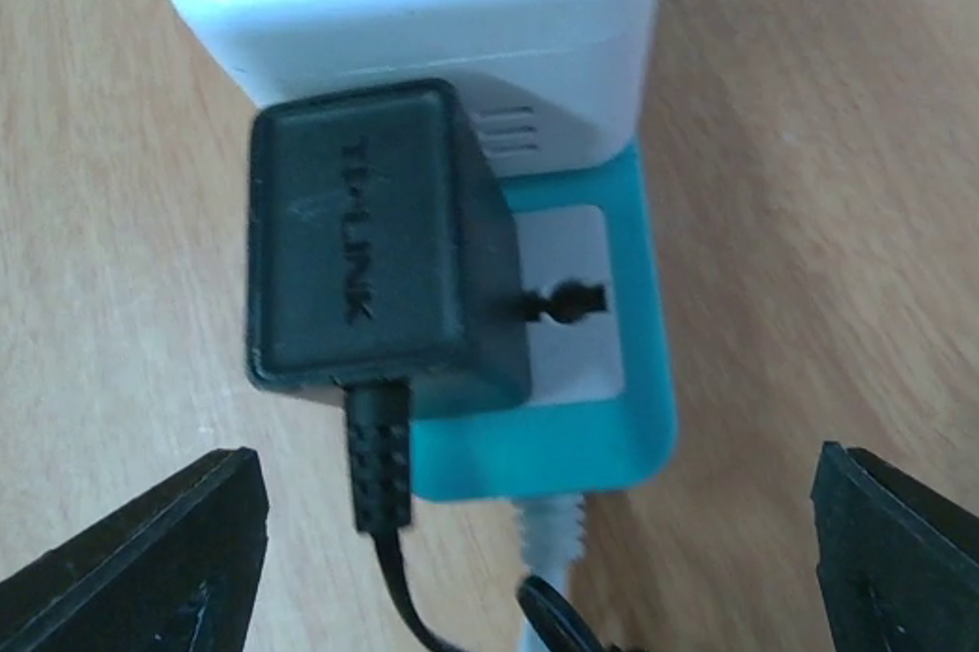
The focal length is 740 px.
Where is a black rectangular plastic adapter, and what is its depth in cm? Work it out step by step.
Position in the image: (382, 234)
Edge pixels: (362, 90), (389, 379)
Size in the image = √((389 - 362)² + (379 - 90)²) = 290 px
Actual size ≈ 3.4 cm
Distance = focal length · actual size / size in the image = 740 · 3.4 / 290 = 8.7 cm
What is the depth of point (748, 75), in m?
0.166
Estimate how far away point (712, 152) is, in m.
0.162
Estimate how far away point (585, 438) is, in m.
0.121
